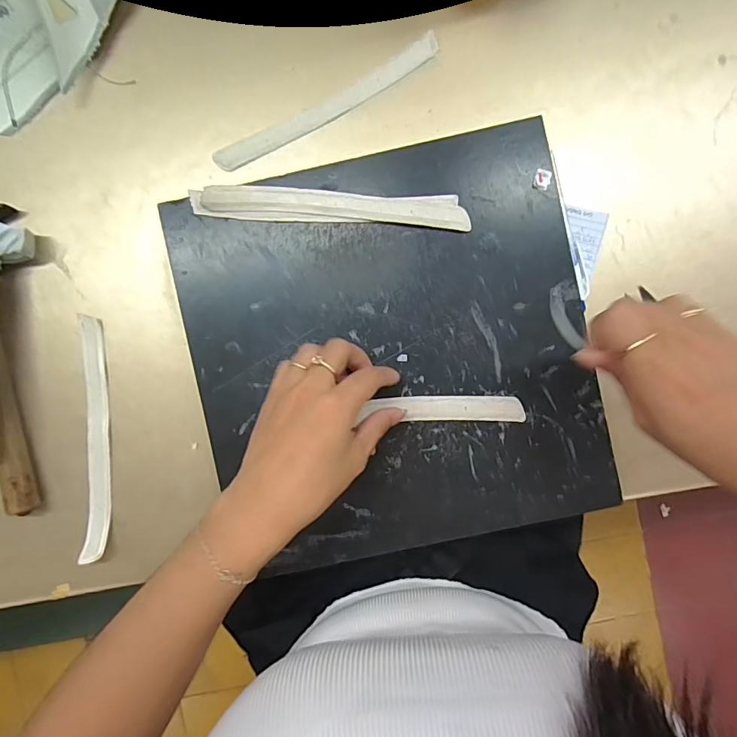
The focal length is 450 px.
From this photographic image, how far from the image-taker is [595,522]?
1.11 m

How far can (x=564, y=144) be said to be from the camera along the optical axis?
1.186ft

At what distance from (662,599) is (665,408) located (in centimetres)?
114.6

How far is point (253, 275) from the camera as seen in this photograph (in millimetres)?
347

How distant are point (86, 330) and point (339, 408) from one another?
0.25 metres

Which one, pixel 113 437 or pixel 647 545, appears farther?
pixel 647 545

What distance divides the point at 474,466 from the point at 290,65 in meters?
0.35

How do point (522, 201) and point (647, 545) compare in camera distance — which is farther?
point (647, 545)

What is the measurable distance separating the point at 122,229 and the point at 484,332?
306mm

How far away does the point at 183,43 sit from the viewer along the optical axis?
365 millimetres

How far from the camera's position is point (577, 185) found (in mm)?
361

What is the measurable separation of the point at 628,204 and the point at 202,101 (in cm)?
35.6

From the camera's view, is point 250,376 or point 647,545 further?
point 647,545

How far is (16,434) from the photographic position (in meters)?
0.36

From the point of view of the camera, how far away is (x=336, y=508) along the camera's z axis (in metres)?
0.35

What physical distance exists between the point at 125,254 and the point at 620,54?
43.6cm

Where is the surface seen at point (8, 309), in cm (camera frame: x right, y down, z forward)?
(-29.9, -4.9, 37.2)

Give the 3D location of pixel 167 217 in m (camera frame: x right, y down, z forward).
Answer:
(-0.155, -0.116, 0.346)

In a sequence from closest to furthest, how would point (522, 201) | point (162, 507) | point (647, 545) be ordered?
point (522, 201)
point (162, 507)
point (647, 545)

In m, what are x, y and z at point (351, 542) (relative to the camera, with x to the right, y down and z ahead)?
(-0.013, 0.136, 0.351)

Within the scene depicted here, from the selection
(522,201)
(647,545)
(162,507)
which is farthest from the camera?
(647,545)

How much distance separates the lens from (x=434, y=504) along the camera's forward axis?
0.35 meters

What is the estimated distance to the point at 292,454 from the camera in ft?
0.85
